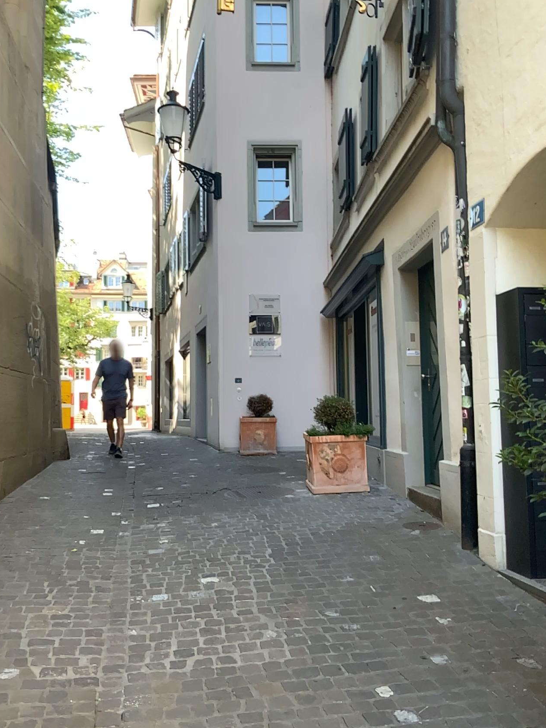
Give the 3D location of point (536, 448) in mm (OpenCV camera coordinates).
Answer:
(806, 259, 2154)

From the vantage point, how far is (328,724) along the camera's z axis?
2532 mm

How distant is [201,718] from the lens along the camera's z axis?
2585mm

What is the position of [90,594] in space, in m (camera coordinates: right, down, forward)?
(-1.03, 1.30, 3.91)

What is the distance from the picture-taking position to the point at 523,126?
3922mm

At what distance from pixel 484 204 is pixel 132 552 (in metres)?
3.24

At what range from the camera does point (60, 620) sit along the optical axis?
11.5 ft

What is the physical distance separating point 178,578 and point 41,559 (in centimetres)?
102

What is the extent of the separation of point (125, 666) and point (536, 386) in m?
2.07

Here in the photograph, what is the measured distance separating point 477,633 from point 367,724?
3.28 ft

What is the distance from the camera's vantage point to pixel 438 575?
412cm

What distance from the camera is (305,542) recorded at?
489 centimetres

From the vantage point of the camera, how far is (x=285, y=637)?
3.31 metres

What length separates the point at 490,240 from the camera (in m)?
4.46

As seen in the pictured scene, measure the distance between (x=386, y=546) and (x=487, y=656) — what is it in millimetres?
1667

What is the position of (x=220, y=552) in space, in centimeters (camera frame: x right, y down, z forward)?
(-36, 128, 473)

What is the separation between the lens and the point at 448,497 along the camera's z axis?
16.4ft
